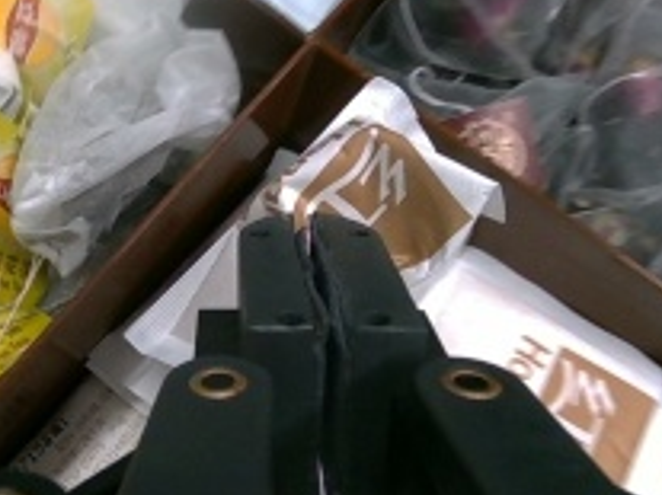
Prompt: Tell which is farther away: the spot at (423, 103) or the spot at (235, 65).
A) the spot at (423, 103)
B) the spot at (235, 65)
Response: A)

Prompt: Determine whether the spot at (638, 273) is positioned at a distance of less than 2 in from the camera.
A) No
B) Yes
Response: A)

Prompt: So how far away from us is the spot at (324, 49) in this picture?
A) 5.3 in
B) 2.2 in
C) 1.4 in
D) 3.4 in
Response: A)

